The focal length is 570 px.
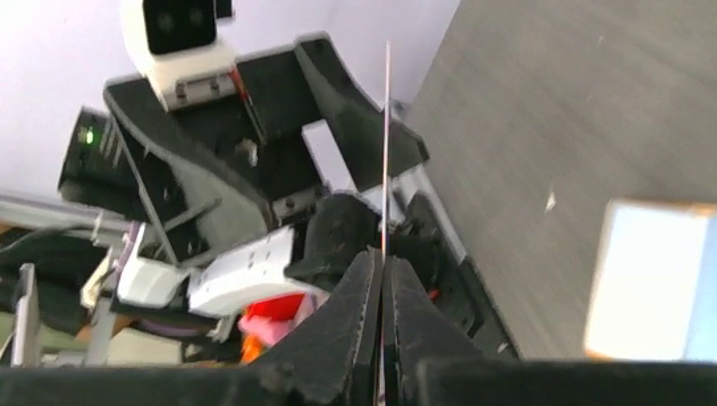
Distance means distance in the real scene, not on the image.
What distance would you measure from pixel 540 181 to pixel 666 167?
0.121m

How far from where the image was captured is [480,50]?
591mm

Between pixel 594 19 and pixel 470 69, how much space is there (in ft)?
0.602

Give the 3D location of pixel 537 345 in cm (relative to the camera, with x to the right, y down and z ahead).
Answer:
(13.2, 10.5, 41.4)

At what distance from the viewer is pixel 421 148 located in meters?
0.290

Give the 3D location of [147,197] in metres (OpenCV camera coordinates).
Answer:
(-0.103, -0.003, 0.287)

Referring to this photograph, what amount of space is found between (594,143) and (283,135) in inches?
8.85

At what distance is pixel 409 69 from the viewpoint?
2.538 ft

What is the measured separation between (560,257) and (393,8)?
43.3 cm

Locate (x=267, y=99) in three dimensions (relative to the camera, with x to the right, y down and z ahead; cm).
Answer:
(-5.1, -5.9, 33.0)

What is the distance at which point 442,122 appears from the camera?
0.638 meters

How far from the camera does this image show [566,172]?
42.3 cm

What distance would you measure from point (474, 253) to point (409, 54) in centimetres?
34.6

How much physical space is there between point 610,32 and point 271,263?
0.349 meters

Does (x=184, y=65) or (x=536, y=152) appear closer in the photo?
(x=184, y=65)

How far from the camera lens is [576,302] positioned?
0.387 m

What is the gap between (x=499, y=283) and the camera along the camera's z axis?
474mm

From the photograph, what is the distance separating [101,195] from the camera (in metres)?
0.367

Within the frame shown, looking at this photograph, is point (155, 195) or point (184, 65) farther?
point (184, 65)

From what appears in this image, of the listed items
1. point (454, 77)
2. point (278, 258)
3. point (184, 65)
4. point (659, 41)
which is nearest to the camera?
point (184, 65)

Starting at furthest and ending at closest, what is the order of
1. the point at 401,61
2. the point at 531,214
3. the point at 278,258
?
1. the point at 401,61
2. the point at 278,258
3. the point at 531,214

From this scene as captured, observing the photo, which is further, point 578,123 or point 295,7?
point 295,7

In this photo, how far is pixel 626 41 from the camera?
1.295 ft
